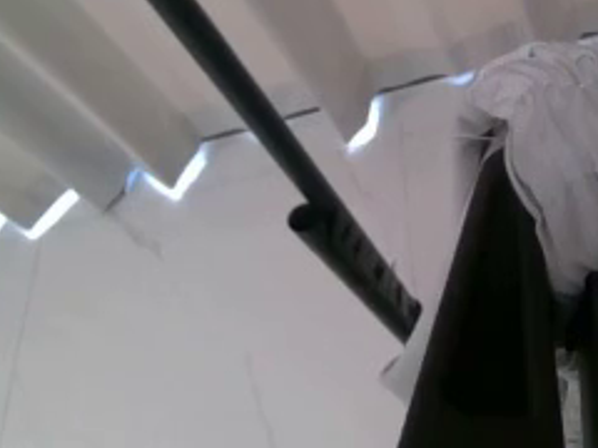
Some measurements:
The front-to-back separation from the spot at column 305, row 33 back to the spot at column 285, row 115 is 0.26 m.
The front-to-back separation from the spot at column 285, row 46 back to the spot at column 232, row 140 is 0.33 m.
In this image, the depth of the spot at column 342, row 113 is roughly 1.57 m.
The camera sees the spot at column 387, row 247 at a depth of 1.46 m.
